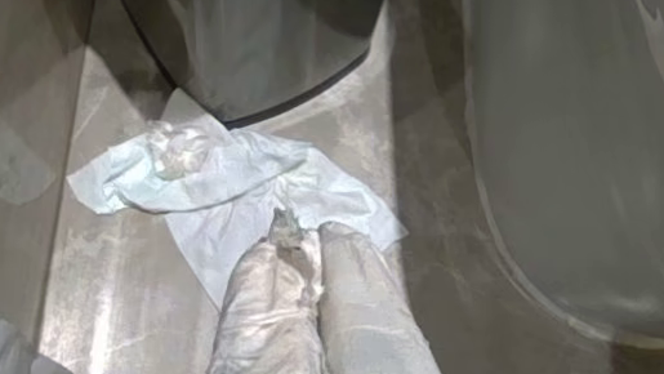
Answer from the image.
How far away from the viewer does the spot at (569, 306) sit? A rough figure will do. Approx. 709 mm
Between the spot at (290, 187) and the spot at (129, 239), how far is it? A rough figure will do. Approx. 144 mm
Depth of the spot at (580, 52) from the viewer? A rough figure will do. Approx. 564 mm
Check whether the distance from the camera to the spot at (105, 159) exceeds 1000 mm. No
